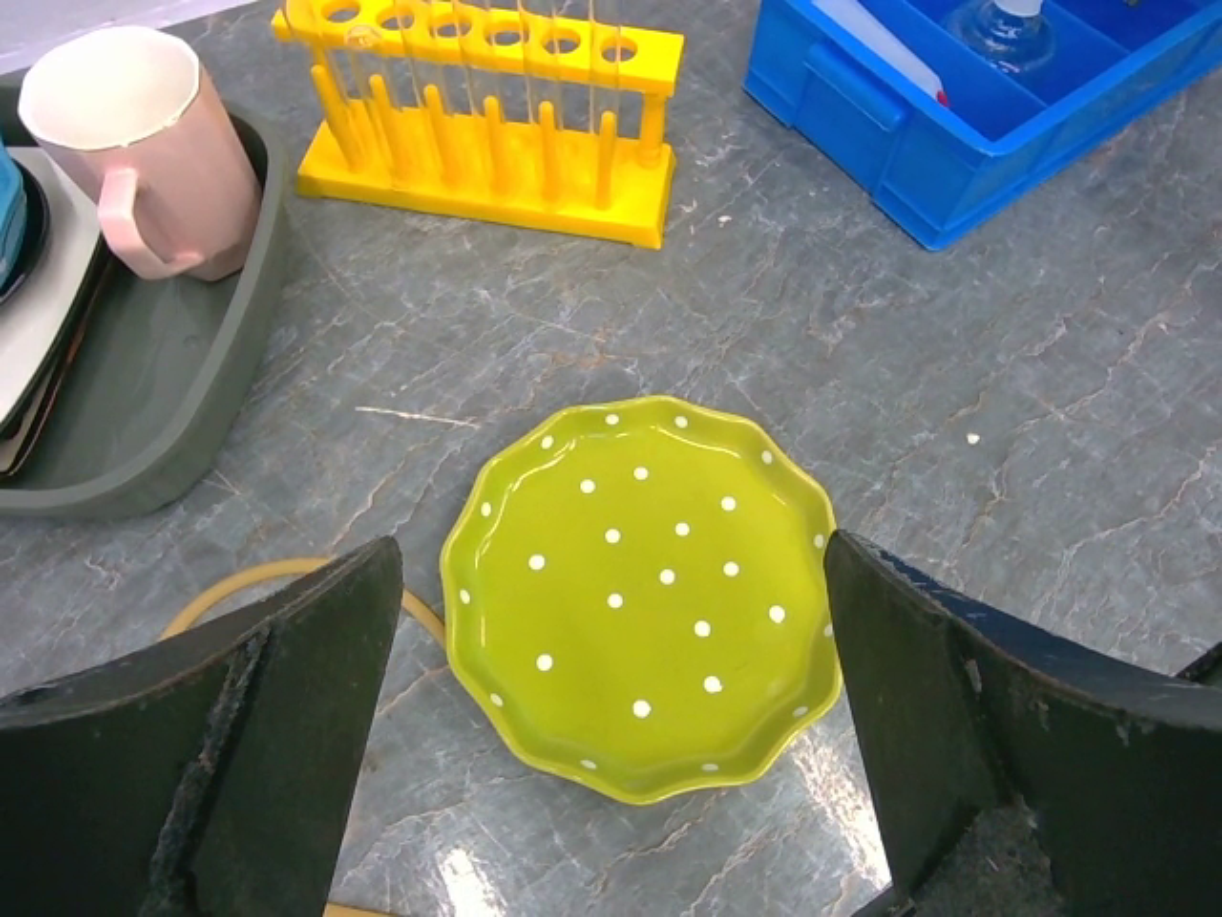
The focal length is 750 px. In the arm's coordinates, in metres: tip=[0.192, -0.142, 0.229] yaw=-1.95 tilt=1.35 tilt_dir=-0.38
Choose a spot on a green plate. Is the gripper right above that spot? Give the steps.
Green plate: at (638, 621)
Going straight down, the gripper lands at: (606, 716)
Error right in the image ≈ 0.015 m
Error up in the image ≈ 0.044 m
Image right, in the arm's axes = (cos(yaw), sin(yaw)) = (cos(-1.95), sin(-1.95)) = (-0.370, -0.929)
Image up, in the arm's axes = (-sin(yaw), cos(yaw)) = (0.929, -0.370)
Move = error right × image right + error up × image up = 0.015 × (-0.370, -0.929) + 0.044 × (0.929, -0.370) = (0.035, -0.030) m
Target = tip + move = (0.192, -0.142) + (0.035, -0.030) = (0.227, -0.172) m
Length of the move = √(0.035² + (-0.030)²) = 0.046 m
Lined up (within 0.02 m)? 0.046 ≥ 0.02, so no
